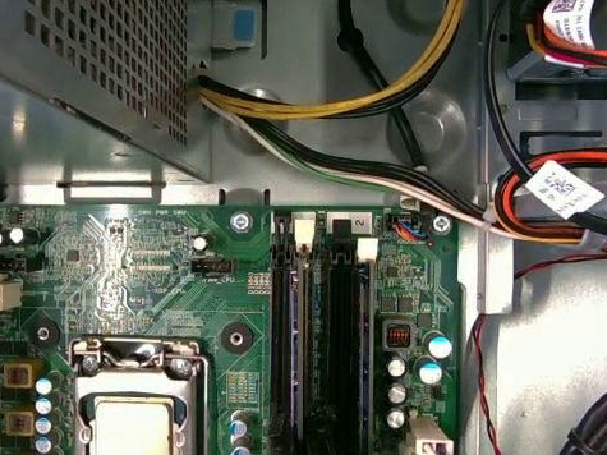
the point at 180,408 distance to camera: 18.1 centimeters
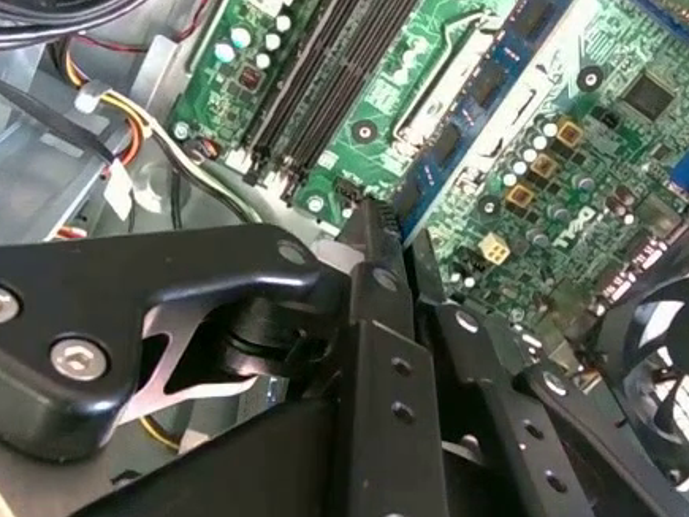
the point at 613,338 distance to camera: 28.4 centimeters
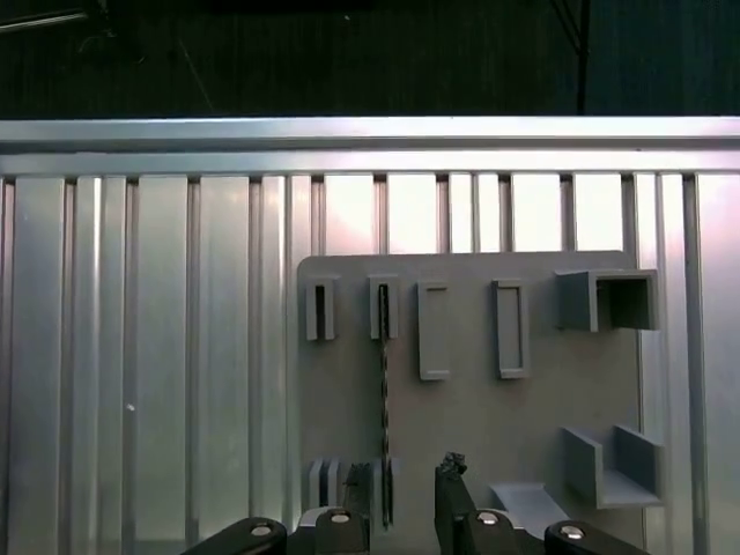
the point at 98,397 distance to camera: 28.3 centimeters
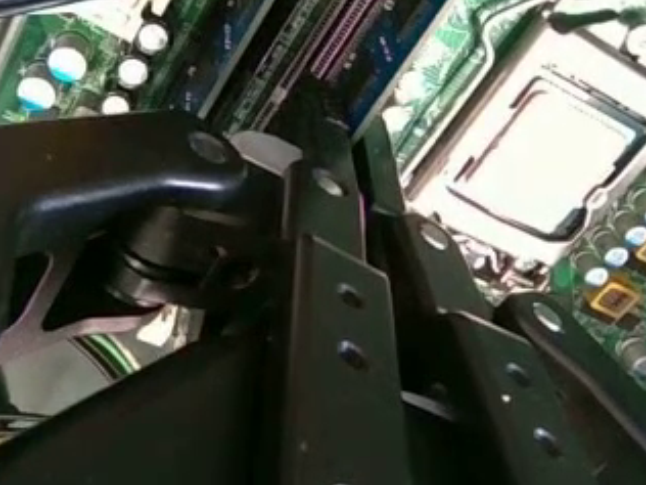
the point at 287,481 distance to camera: 6.9 centimeters
